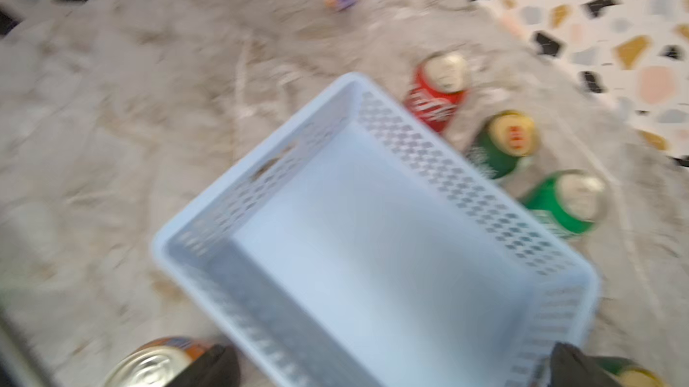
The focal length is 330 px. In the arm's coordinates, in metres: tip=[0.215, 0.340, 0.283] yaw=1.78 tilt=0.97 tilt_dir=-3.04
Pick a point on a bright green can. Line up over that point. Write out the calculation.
Bright green can: at (567, 202)
Where the gripper would land: (351, 363)
Gap right in the image ≈ 0.202 m
Gap up in the image ≈ 0.136 m
Image right, in the arm's axes = (cos(yaw), sin(yaw)) = (cos(1.78), sin(1.78)) = (-0.208, 0.978)
Image up, in the arm's axes = (-sin(yaw), cos(yaw)) = (-0.978, -0.208)
Move = gap right × image right + gap up × image up = 0.202 × (-0.208, 0.978) + 0.136 × (-0.978, -0.208) = (-0.175, 0.169) m
Goal = tip + move = (0.215, 0.340) + (-0.175, 0.169) = (0.040, 0.509) m
Length of the move = √((-0.175)² + 0.169²) = 0.243 m
Lined up already (within 0.02 m)? 0.243 ≥ 0.02, so no
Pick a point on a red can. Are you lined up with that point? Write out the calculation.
Red can: at (441, 76)
Where the gripper would land: (351, 363)
Gap right in the image ≈ 0.074 m
Gap up in the image ≈ 0.263 m
Image right, in the arm's axes = (cos(yaw), sin(yaw)) = (cos(1.78), sin(1.78)) = (-0.208, 0.978)
Image up, in the arm's axes = (-sin(yaw), cos(yaw)) = (-0.978, -0.208)
Move = gap right × image right + gap up × image up = 0.074 × (-0.208, 0.978) + 0.263 × (-0.978, -0.208) = (-0.273, 0.018) m
Goal = tip + move = (0.215, 0.340) + (-0.273, 0.018) = (-0.058, 0.358) m
Length of the move = √((-0.273)² + 0.018²) = 0.274 m
Lined up (within 0.02 m)? 0.274 ≥ 0.02, so no
